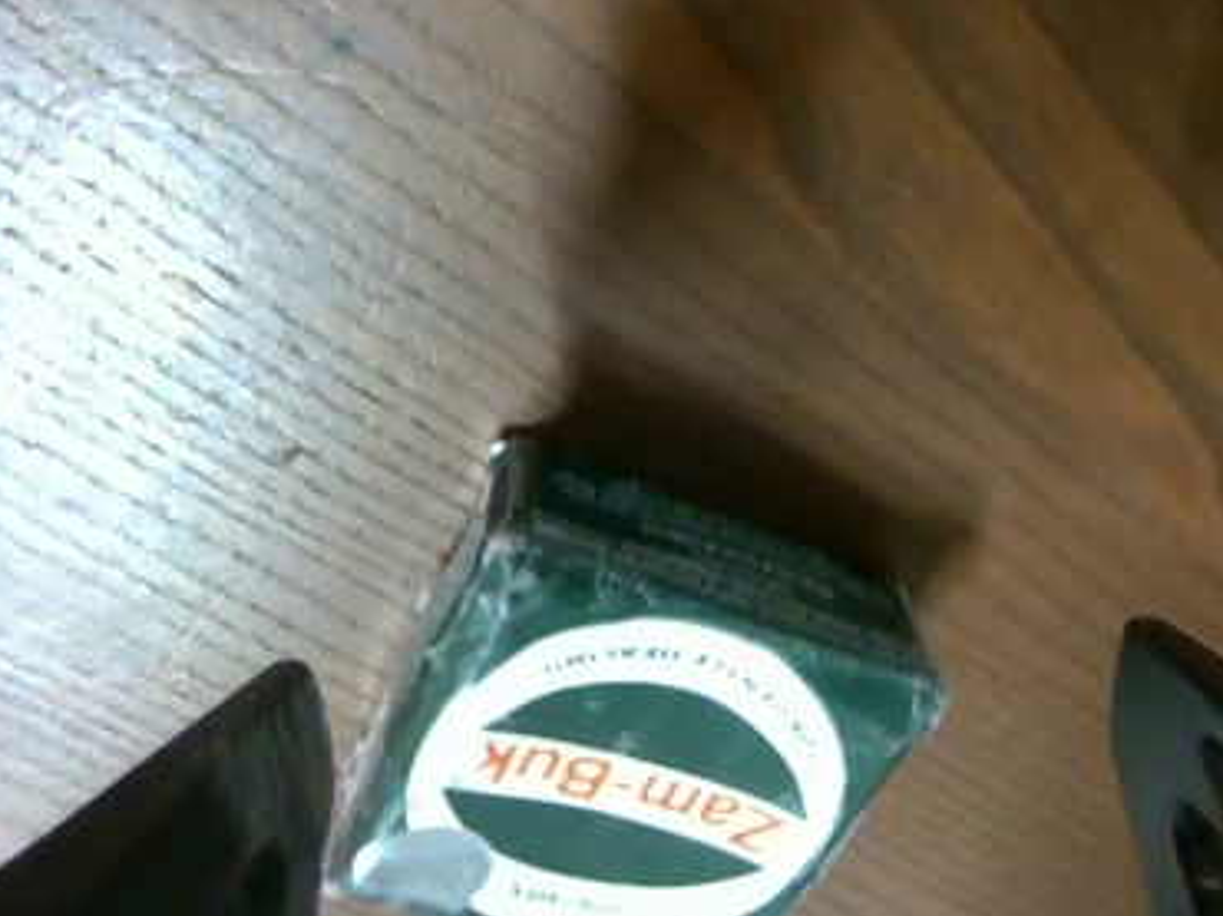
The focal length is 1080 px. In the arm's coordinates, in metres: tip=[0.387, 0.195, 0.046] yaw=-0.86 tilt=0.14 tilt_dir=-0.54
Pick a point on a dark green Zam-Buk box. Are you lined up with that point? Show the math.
Dark green Zam-Buk box: at (669, 699)
Where the gripper would land: (654, 543)
Error right in the image ≈ 0.001 m
Error up in the image ≈ -0.018 m
Image right, in the arm's axes = (cos(yaw), sin(yaw)) = (cos(-0.86), sin(-0.86)) = (0.652, -0.758)
Image up, in the arm's axes = (-sin(yaw), cos(yaw)) = (0.758, 0.652)
Move = error right * image right + error up * image up = 0.001 * (0.652, -0.758) + (-0.018) * (0.758, 0.652) = (-0.013, -0.012) m
New position = tip + move = (0.387, 0.195) + (-0.013, -0.012) = (0.374, 0.183) m
Length of the move = sqrt((-0.013)^2 + (-0.012)^2) = 0.018 m
Lined up (within 0.02 m)? 0.018 < 0.02, so yes
